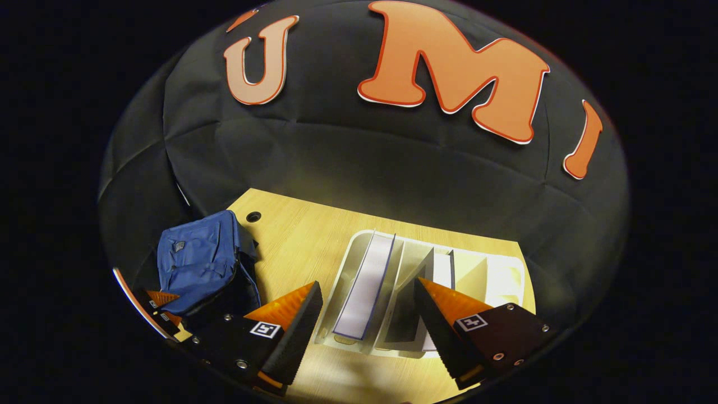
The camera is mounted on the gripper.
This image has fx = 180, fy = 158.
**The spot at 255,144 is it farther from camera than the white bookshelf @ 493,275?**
yes

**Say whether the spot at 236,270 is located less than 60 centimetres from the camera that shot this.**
yes

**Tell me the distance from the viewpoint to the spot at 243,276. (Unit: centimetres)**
~30.4 centimetres

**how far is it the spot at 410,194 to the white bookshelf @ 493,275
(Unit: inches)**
~12.2 inches

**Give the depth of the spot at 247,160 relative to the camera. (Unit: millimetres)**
~526 millimetres

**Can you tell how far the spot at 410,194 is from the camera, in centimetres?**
~46.7 centimetres

